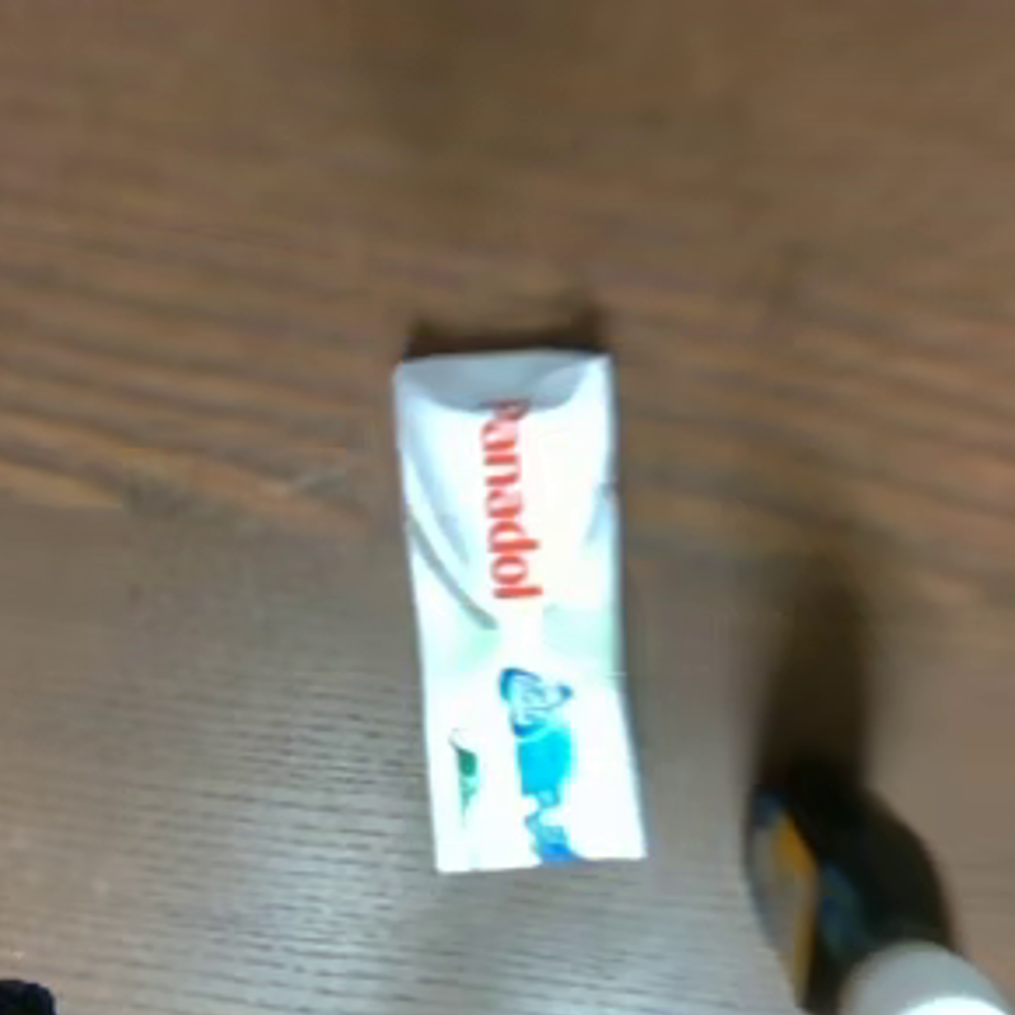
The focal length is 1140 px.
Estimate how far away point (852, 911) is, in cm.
23.6
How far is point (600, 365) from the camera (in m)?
0.26
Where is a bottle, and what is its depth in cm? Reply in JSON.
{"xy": [894, 992], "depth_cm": 20.9}
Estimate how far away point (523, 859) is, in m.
0.28
